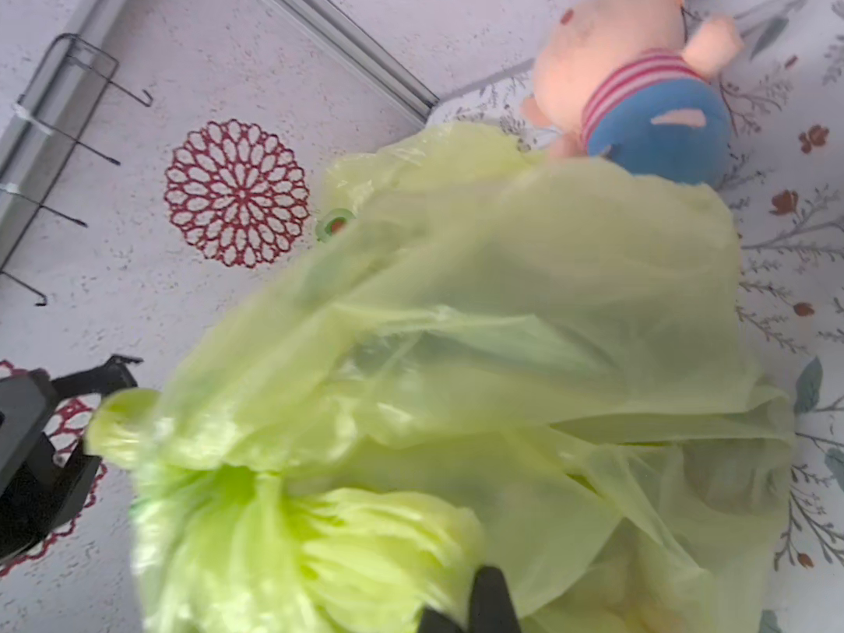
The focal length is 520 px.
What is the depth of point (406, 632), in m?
0.087
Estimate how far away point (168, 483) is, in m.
0.117
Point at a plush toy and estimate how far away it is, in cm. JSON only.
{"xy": [623, 76], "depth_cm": 33.5}
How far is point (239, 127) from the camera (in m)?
0.651
